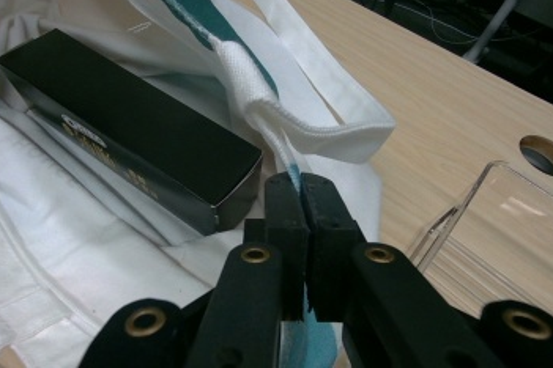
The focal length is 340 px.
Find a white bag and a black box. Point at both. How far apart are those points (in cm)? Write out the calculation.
White bag: at (63, 247), depth ≈ 19.6 cm
Black box: at (186, 161), depth ≈ 19.3 cm
Gap in the image plane ≈ 8.7 cm
Depth gap = 19.6 − 19.3 = 0.3 cm
Total distance = √(gap in the image plane² + depth gap²) = √(8.7² + 0.3²) = 8.7 cm
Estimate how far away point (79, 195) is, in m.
0.216
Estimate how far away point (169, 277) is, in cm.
18.5
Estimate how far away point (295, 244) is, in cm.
7.8
